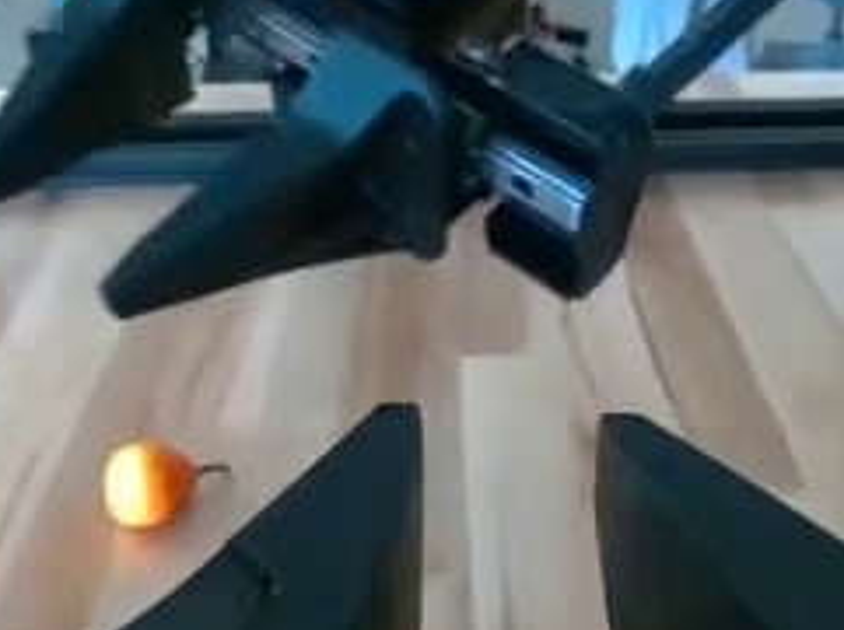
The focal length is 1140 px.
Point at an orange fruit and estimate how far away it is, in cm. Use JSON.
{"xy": [141, 484], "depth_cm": 42.4}
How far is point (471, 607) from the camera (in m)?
0.390
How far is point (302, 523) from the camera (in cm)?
8.0
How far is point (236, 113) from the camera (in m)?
0.765
